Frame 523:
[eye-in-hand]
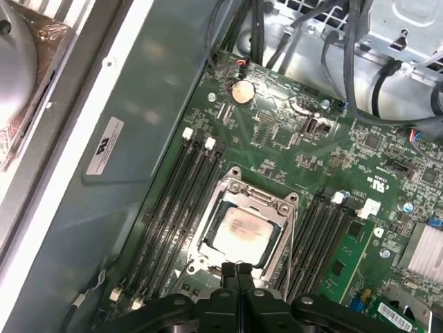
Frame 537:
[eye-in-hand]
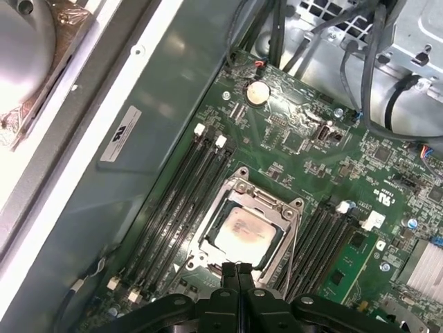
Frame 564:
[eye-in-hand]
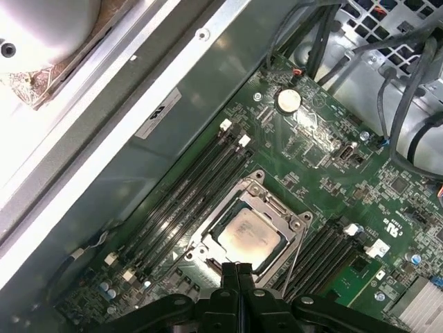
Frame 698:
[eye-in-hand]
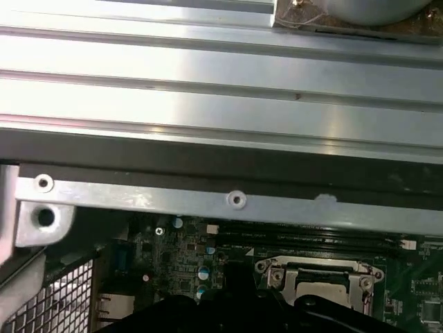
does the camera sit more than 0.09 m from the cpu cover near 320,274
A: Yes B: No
A
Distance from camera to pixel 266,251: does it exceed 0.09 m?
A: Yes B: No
A
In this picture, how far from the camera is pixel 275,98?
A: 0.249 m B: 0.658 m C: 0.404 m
A
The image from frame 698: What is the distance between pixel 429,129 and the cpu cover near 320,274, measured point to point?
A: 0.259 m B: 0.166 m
B
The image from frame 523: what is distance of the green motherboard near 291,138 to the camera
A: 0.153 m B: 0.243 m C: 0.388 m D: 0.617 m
B
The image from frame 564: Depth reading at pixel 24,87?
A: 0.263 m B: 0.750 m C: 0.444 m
A
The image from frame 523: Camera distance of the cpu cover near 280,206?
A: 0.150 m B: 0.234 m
B
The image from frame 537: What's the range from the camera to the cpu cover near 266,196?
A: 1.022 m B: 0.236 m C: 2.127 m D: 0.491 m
B
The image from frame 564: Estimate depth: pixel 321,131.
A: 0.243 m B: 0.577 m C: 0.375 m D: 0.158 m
A
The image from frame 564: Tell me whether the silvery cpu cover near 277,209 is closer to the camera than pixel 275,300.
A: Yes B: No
B
